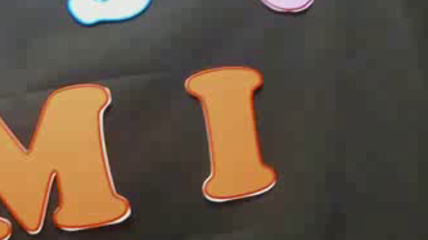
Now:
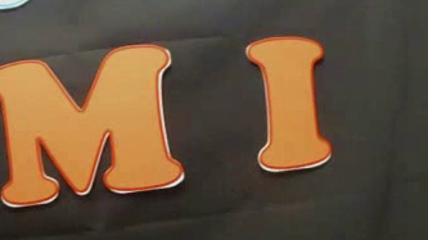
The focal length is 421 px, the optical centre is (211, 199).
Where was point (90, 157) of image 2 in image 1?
[39, 197]
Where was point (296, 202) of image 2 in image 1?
[244, 229]
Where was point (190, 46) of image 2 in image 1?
[130, 83]
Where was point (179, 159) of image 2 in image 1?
[124, 195]
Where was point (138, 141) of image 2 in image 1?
[83, 180]
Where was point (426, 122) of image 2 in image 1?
[369, 141]
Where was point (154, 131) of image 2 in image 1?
[99, 169]
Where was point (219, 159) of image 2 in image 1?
[164, 193]
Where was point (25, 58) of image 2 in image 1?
out of view
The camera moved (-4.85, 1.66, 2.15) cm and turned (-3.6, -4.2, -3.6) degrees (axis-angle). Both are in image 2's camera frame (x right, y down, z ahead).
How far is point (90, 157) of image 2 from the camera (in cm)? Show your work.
Match in image 1: (39, 197)
Lens distortion: too large to triangulate
Estimated depth ≈ 81.4 cm
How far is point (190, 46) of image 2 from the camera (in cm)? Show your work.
Match in image 1: (130, 83)
Lens distortion: too large to triangulate
Estimated depth ≈ 82.1 cm
